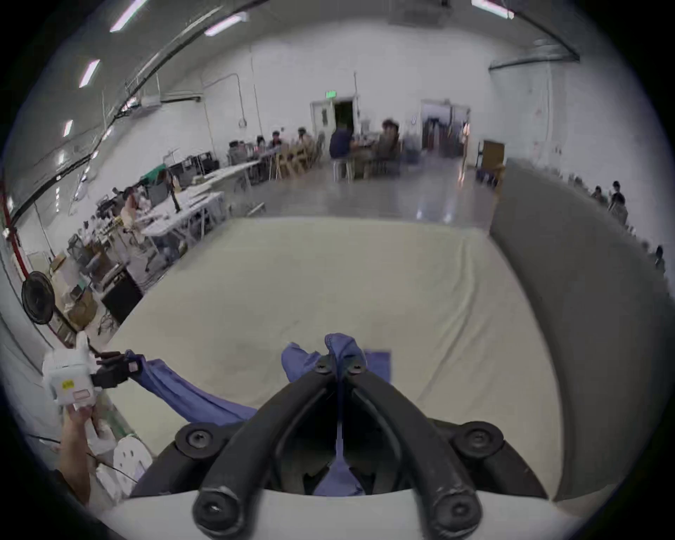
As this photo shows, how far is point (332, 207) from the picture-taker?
9.202 feet

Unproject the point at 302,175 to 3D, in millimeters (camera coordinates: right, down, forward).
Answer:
(-884, -2358, 4595)

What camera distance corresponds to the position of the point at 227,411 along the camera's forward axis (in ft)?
1.355

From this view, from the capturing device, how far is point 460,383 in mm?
441

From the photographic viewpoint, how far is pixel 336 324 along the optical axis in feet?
2.129

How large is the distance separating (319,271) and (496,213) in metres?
1.097

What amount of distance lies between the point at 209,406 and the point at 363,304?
0.613m

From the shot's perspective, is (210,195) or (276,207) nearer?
(210,195)

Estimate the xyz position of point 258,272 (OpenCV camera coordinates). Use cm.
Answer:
(-37.2, 1.1, 90.0)

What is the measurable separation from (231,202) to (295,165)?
1.921 metres

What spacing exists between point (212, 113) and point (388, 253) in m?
9.169

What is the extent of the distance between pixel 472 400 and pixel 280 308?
706mm

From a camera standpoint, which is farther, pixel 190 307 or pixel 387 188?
pixel 387 188

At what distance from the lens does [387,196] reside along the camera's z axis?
10.119 feet

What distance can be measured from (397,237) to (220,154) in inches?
347.06

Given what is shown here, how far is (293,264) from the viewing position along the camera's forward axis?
92.2cm

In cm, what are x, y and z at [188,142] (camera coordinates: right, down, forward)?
(-671.2, -576.0, 611.3)

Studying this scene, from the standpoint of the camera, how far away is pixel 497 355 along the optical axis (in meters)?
0.474

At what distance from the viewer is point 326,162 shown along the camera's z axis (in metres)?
5.624

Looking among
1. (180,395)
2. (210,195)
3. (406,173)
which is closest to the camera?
(180,395)

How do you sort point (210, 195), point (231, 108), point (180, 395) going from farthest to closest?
1. point (231, 108)
2. point (210, 195)
3. point (180, 395)

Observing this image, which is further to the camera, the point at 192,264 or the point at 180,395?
the point at 192,264

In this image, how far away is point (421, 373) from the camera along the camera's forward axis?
48.6cm
